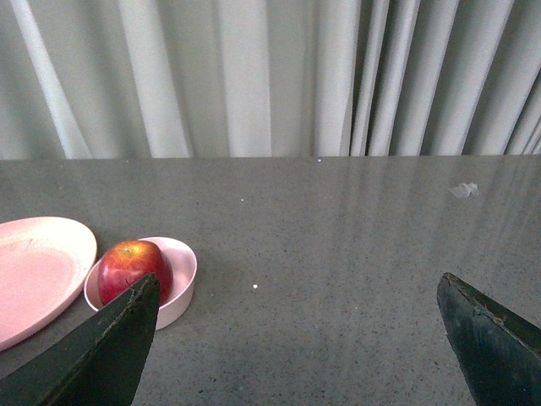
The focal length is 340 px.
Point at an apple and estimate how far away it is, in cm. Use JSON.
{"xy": [131, 267], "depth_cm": 34.2}
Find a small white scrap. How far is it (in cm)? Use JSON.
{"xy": [464, 190], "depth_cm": 60.6}
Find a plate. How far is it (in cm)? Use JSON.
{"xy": [38, 274], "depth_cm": 43.1}
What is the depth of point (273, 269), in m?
0.438
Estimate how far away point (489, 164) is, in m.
0.704
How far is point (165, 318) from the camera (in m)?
0.350
